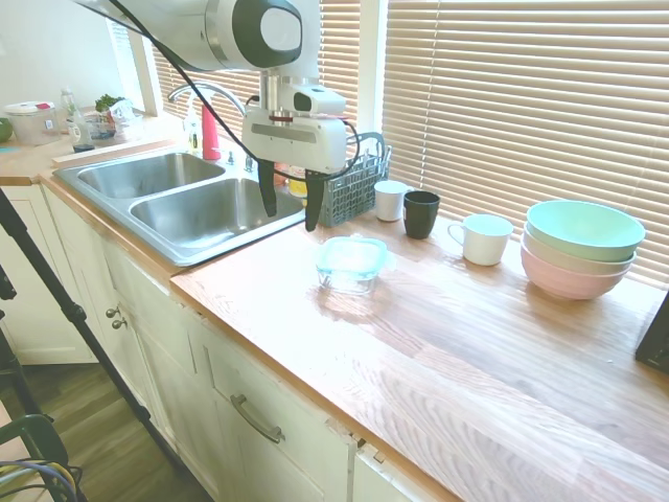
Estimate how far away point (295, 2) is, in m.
0.516
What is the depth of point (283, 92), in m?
0.558
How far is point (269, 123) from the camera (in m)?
0.628
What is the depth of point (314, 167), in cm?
59.0
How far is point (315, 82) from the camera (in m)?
0.576
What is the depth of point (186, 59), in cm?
53.4
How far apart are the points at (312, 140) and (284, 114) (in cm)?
5.7
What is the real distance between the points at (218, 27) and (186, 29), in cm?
5.9
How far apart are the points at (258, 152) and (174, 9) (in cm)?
22.1
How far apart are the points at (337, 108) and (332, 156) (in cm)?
6.6
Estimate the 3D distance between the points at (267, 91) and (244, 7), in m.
0.128
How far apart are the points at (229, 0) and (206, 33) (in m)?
0.049
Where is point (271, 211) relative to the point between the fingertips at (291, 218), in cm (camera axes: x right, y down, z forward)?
-3.5, -1.2, 1.6
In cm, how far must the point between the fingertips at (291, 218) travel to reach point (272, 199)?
4.7
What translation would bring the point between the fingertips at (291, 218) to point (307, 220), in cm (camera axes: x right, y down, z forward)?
3.0, 0.7, -4.1
